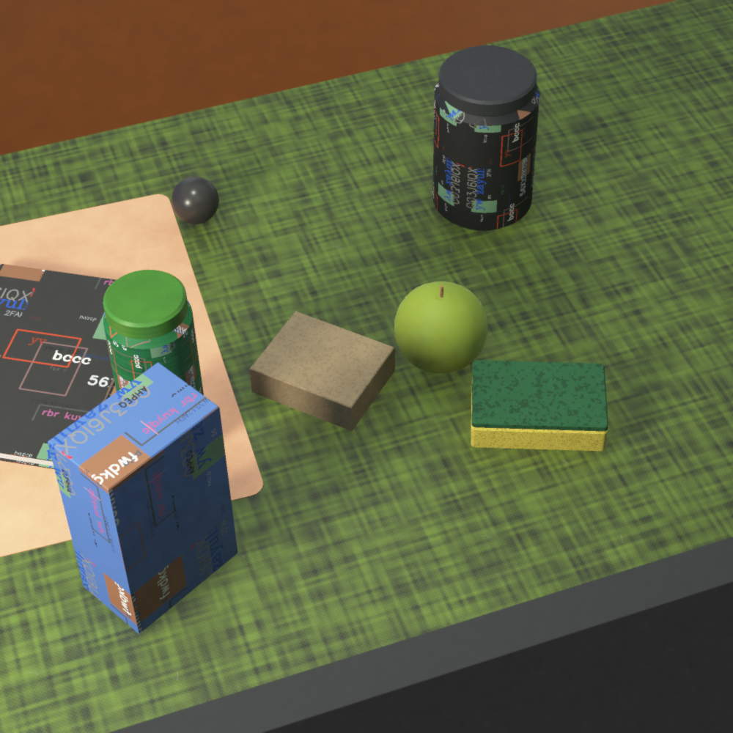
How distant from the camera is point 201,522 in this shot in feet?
3.454

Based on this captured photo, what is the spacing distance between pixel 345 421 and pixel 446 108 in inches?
10.59

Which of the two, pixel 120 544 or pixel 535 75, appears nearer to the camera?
pixel 120 544

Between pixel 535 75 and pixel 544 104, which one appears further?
pixel 544 104

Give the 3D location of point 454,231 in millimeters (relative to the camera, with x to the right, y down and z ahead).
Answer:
(74, -113, 1337)

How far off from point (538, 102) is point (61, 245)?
1.345 feet

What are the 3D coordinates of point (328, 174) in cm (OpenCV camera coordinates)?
(-3.3, -16.7, 139.0)

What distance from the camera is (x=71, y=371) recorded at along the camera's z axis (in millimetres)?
1219

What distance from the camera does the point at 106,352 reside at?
1.232m

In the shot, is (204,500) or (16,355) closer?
(204,500)

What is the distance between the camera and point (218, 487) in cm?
104.6

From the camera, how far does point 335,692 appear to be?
0.609 m

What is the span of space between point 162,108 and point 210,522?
178.0 cm

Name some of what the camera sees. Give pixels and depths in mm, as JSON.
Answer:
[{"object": "box", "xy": [322, 370], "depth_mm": 1192}, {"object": "jar", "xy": [484, 137], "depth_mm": 1257}]

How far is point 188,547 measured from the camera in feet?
3.463

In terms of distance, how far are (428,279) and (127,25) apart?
1.770 metres

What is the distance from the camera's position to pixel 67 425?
1.181 m

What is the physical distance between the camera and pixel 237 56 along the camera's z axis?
283.5cm
